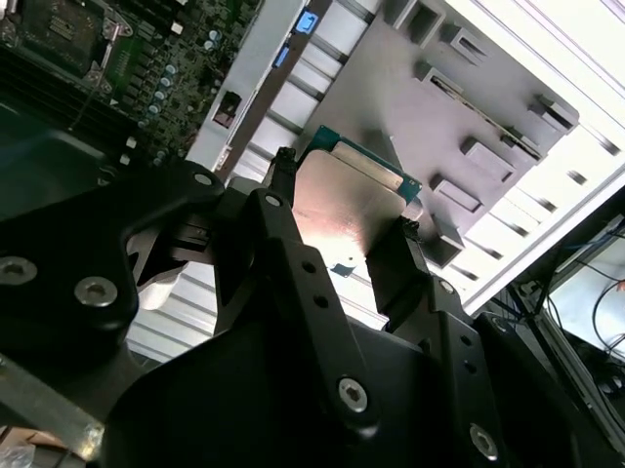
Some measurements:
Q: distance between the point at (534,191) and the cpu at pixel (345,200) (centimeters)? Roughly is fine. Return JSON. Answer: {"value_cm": 36}
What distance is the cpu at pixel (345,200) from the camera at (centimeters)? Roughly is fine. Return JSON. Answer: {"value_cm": 14}
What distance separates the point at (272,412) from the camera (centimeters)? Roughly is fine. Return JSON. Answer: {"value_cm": 6}
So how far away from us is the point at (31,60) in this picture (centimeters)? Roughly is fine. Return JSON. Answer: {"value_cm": 34}
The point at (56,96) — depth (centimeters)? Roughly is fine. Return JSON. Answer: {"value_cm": 35}
